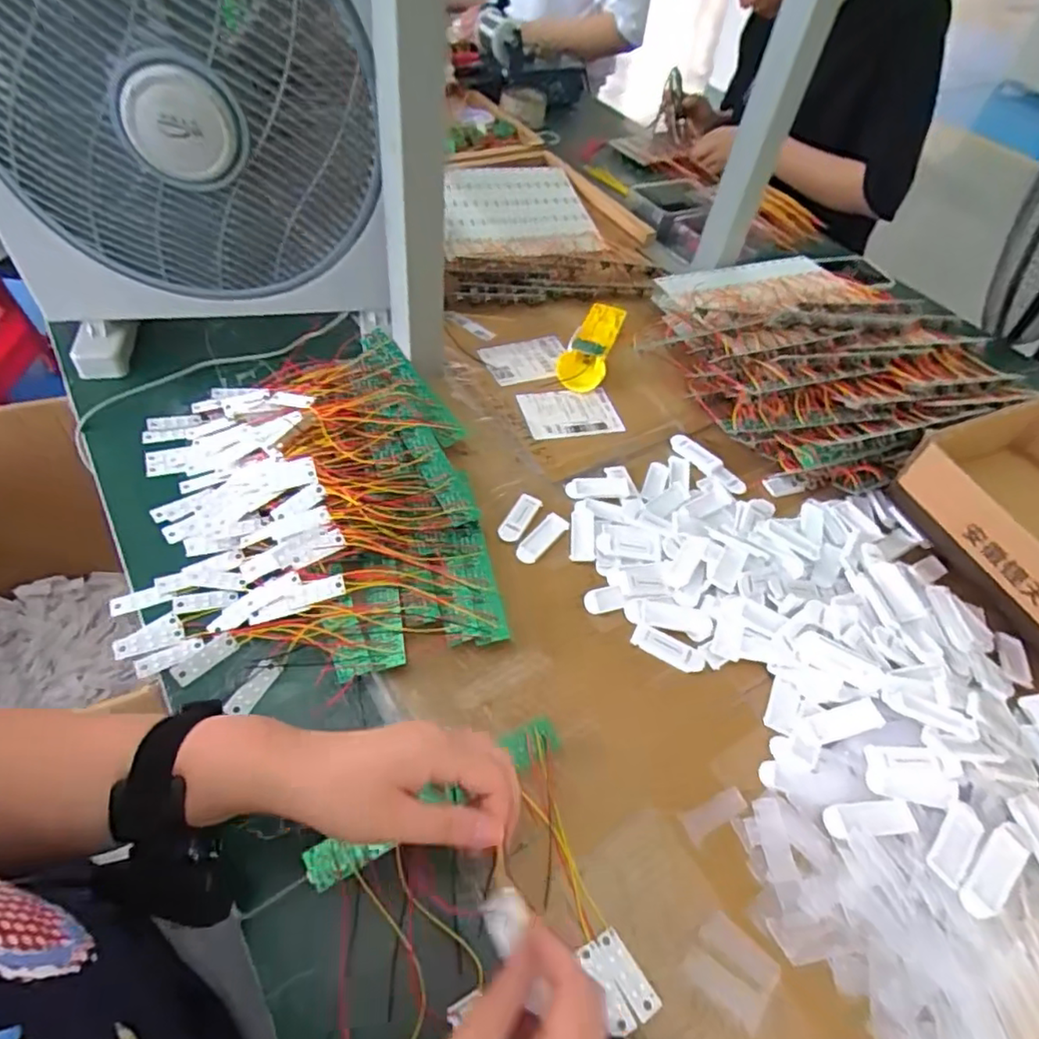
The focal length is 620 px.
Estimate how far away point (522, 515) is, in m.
0.559
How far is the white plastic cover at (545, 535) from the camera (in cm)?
54.9
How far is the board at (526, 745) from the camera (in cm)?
43.4
